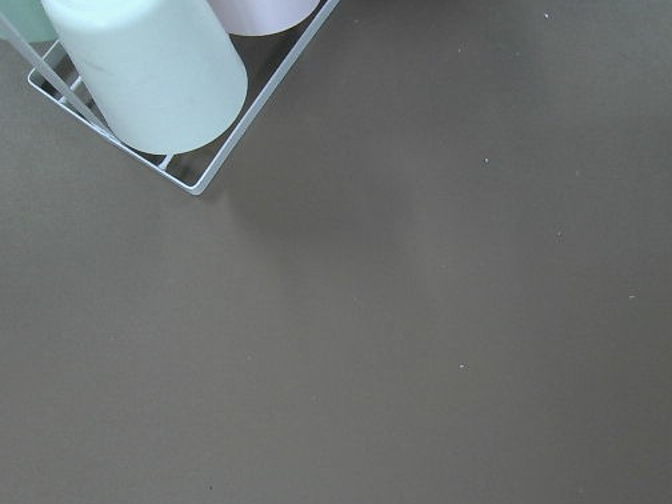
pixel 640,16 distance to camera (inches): 16.7
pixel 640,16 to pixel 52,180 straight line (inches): 16.1
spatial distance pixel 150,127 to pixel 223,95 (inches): 1.5
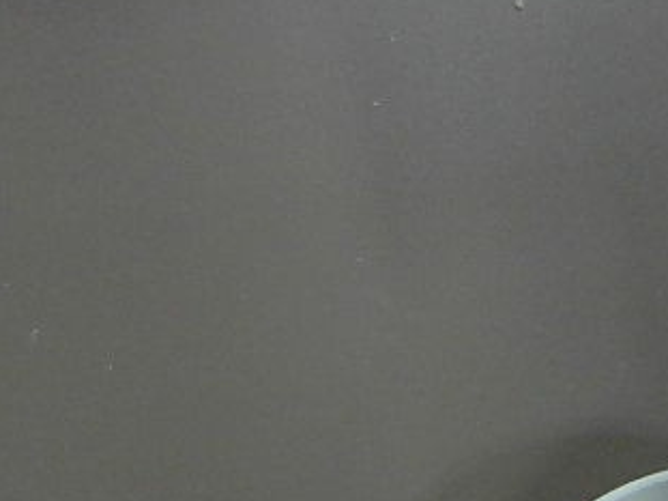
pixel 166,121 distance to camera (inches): 11.7
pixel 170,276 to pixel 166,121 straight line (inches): 1.8
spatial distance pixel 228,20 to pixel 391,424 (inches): 5.2
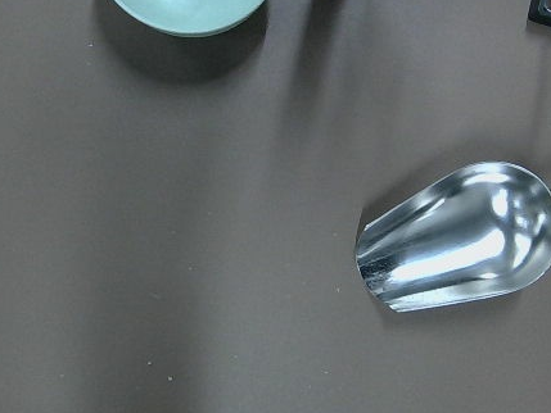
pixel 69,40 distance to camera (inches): 18.2
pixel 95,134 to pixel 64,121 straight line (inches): 1.0
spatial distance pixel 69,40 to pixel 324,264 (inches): 10.4
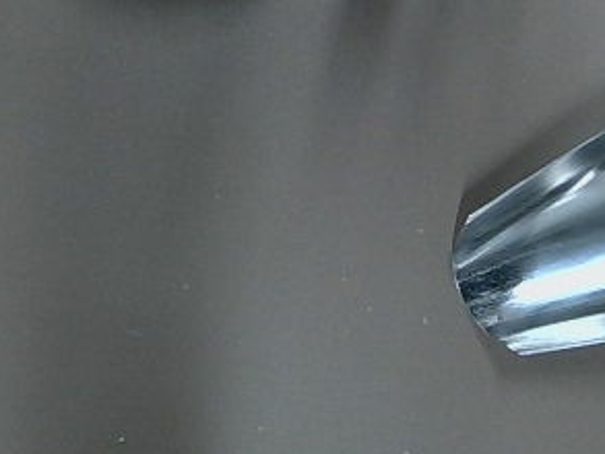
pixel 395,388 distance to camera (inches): 18.2
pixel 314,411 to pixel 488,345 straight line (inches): 3.5
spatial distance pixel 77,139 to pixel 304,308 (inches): 5.3
